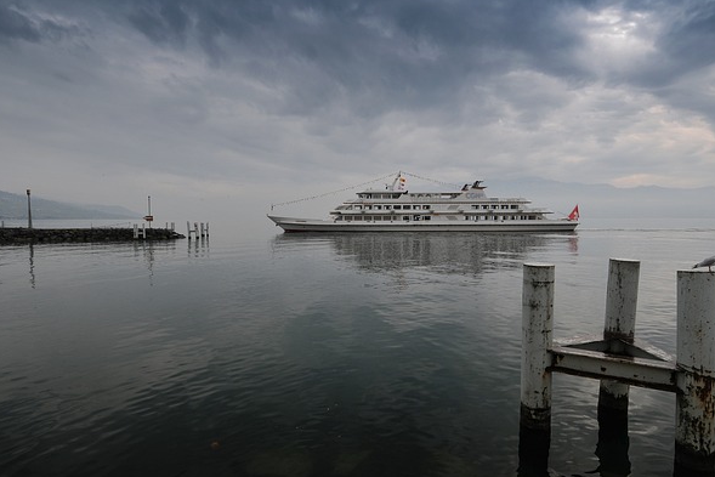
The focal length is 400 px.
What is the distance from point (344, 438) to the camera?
21.9 ft

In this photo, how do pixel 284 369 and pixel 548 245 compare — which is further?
pixel 548 245

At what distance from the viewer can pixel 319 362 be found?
10302 millimetres

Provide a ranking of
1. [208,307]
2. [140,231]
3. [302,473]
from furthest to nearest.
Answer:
[140,231] → [208,307] → [302,473]

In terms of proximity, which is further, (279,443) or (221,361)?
(221,361)

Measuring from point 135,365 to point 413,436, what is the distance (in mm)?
7363

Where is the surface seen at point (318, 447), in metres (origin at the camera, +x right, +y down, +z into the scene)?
(-0.63, 3.40, 6.41)

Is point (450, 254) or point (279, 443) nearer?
point (279, 443)

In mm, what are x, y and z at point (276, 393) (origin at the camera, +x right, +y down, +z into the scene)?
(-1724, 3314, 8433)

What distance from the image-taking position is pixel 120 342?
12.0 meters

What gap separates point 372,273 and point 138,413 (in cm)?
2007

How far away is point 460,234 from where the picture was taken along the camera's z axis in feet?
235

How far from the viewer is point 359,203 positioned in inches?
2991

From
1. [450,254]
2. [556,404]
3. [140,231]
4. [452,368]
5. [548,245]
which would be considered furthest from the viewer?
[140,231]

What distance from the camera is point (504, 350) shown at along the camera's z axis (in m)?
11.0

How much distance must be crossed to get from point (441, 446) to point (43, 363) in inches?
402

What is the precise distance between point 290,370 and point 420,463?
4.52 meters

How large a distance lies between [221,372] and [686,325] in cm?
908

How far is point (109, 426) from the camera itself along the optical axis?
23.2 feet

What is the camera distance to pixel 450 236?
69.0m

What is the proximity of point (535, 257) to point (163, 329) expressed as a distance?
32229 mm

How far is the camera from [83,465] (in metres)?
5.95

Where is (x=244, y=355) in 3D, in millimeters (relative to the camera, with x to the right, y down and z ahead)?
(-3081, 3200, 10882)
